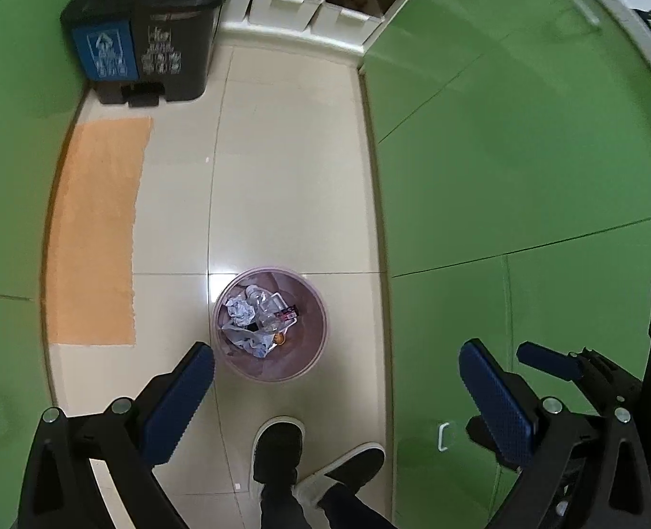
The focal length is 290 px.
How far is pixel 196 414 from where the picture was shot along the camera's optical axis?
1.968 ft

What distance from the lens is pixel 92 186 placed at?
0.572 metres

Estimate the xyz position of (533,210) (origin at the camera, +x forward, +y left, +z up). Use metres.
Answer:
(0.366, -0.322, 0.084)

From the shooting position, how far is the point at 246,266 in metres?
0.699

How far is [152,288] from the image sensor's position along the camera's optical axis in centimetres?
61.0

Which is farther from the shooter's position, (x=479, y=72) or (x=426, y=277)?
(x=426, y=277)

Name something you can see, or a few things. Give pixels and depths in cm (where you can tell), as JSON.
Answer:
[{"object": "orange mat", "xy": [96, 230], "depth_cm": 56.8}, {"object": "small dark packet", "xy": [290, 312], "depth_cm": 64.0}, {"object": "blue label", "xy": [107, 52]}, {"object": "round pink trash basket", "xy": [309, 363], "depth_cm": 51.7}]

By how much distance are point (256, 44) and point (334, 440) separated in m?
1.266

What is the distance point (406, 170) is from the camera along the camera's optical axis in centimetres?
69.3

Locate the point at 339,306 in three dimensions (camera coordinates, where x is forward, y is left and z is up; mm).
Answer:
(769, -38, -111)

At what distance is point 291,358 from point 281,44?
3.206 feet

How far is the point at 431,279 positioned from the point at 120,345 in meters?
0.744

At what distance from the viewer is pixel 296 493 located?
61.1 cm

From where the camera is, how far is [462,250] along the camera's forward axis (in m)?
0.521

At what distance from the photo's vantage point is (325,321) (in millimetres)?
535

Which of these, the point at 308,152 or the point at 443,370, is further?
the point at 308,152

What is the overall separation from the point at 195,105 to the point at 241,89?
155 millimetres

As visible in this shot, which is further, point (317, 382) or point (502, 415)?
point (317, 382)
